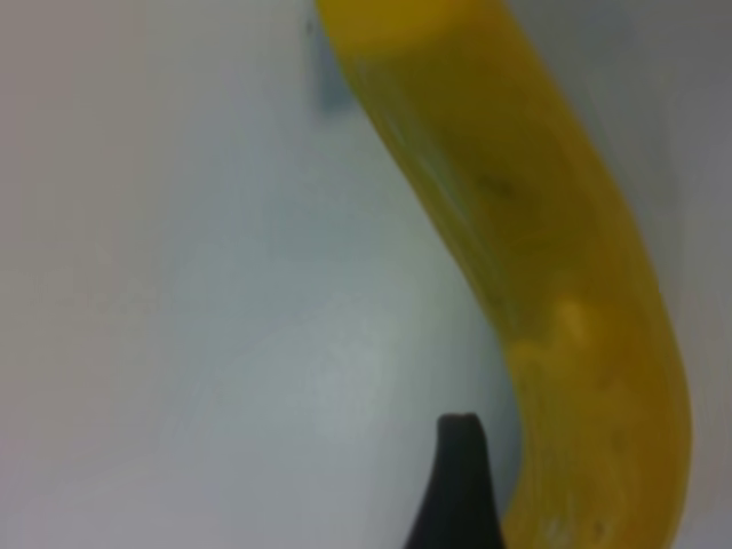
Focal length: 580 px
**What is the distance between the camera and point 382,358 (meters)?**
~0.200 meters

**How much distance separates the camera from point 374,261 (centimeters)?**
~19.4 centimeters

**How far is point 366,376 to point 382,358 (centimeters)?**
~0.9 centimeters

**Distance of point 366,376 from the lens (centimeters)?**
~20.2 centimeters

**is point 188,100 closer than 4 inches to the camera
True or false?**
False

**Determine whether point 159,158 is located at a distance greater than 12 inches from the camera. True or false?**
False

